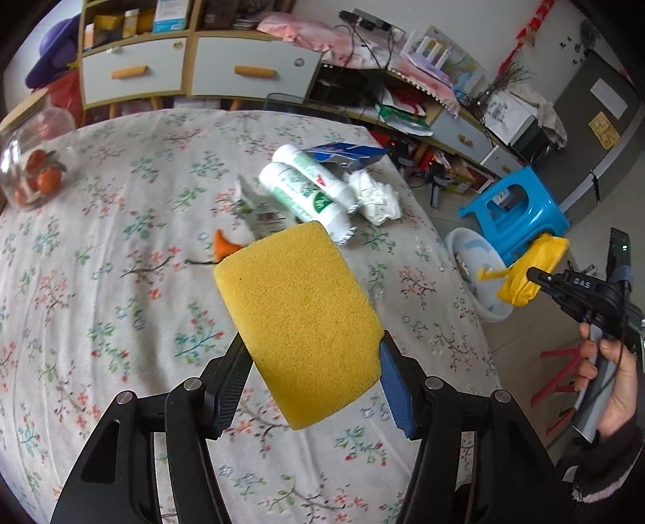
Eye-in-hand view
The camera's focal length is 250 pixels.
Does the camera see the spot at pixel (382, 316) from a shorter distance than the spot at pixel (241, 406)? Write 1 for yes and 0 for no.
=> 0
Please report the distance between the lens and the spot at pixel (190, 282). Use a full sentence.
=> The distance between the camera and the spot at pixel (190, 282) comes out to 19cm.
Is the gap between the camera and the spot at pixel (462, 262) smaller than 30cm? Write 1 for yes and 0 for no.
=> 0
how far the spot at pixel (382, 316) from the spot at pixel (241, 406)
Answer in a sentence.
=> Measured in 3D, the distance from the spot at pixel (382, 316) to the spot at pixel (241, 406) is 15cm.
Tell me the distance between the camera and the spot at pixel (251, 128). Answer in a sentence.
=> In camera coordinates, the spot at pixel (251, 128) has a depth of 32cm.
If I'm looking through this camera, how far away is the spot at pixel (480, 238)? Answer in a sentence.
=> Judging by eye, the spot at pixel (480, 238) is 43cm from the camera.
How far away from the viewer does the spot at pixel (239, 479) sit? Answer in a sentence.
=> The camera sees the spot at pixel (239, 479) at a depth of 13cm.
